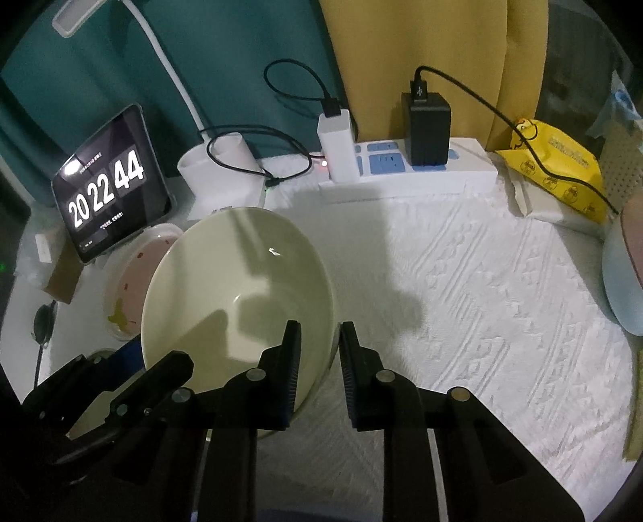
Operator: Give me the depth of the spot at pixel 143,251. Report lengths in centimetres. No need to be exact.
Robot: The camera is 22 cm from the spot at pixel 143,251.
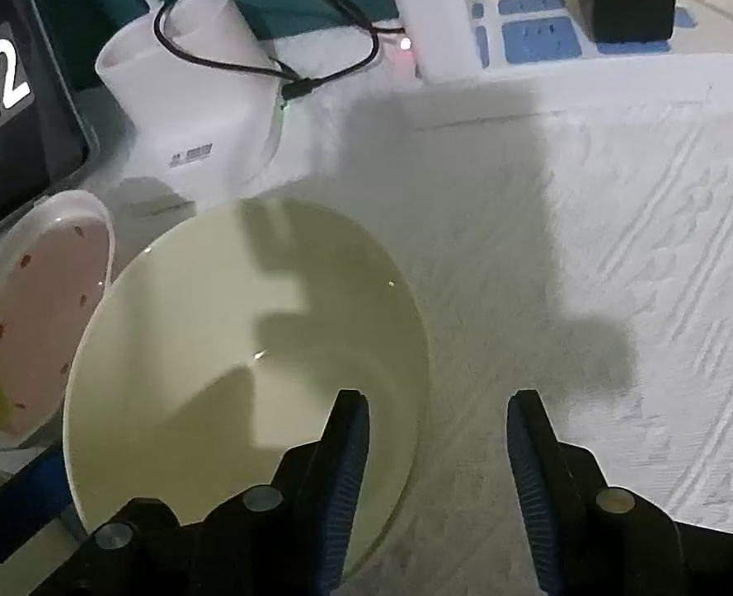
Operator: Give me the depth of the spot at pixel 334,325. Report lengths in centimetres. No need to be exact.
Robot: The camera is 18 cm from the spot at pixel 334,325.
